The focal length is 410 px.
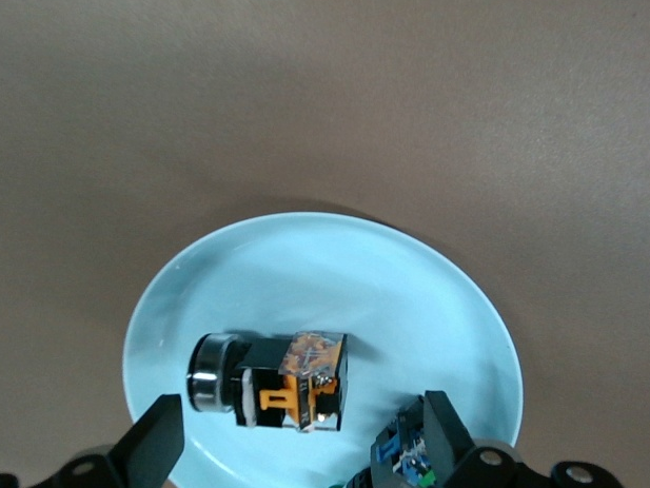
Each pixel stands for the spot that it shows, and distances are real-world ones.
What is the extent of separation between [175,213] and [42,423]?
6.31 inches

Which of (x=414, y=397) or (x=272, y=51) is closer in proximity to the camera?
(x=272, y=51)

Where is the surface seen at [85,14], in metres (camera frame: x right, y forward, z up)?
(-0.098, 0.167, 0.094)

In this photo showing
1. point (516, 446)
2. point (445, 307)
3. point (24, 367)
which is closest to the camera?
point (445, 307)

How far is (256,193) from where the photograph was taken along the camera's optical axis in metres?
0.181

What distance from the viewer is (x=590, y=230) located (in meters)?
0.168

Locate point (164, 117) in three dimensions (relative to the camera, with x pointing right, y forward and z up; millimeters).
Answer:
(-69, 176, 54)

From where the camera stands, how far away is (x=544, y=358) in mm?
188

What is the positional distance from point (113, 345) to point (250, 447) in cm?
9.1

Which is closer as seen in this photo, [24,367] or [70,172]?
[70,172]

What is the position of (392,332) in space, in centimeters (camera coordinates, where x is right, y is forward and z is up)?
(3.1, 18.9, -4.1)

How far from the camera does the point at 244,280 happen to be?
19.0cm

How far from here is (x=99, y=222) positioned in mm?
195

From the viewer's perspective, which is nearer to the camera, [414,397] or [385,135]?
[385,135]

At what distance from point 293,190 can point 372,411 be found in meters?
0.116

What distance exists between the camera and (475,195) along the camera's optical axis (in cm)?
17.0

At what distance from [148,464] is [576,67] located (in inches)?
7.91

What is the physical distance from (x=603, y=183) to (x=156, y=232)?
7.67 inches

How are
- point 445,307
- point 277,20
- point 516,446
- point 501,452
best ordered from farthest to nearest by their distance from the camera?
point 516,446 → point 445,307 → point 277,20 → point 501,452

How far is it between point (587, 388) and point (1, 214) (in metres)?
0.294

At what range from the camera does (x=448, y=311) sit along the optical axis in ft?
0.598

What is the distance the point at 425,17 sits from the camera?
0.500 ft

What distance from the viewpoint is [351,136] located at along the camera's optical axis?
16.9cm
